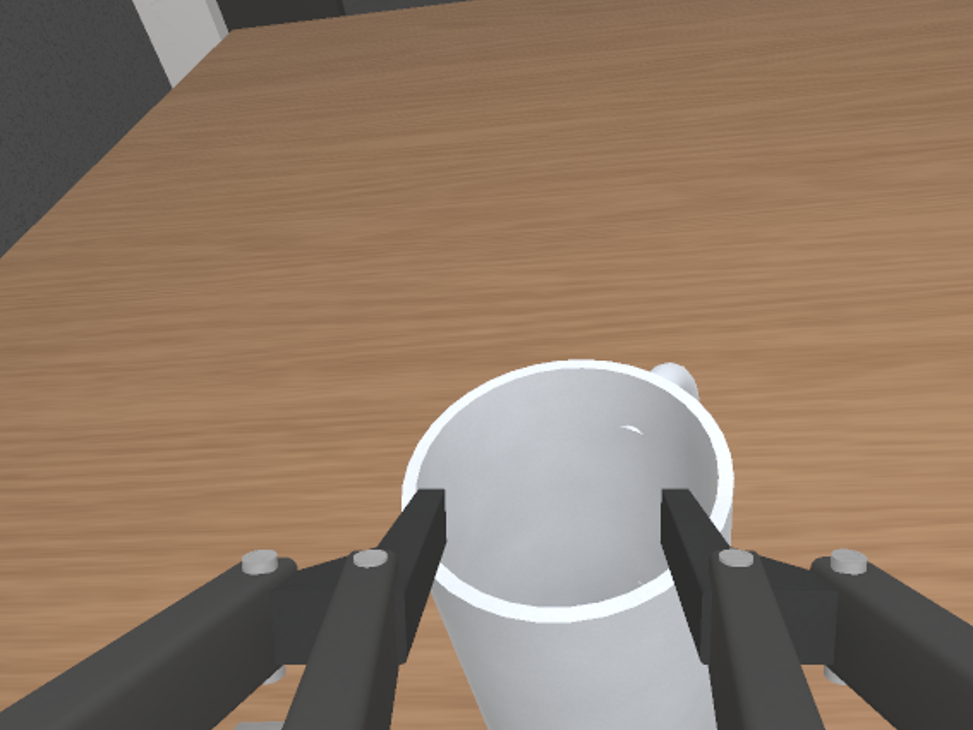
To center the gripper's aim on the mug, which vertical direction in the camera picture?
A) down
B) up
A
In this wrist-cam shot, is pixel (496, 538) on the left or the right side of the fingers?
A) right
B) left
B
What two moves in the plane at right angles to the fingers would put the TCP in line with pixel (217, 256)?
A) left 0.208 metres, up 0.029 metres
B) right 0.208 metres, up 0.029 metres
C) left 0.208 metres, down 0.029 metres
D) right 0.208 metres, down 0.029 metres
A
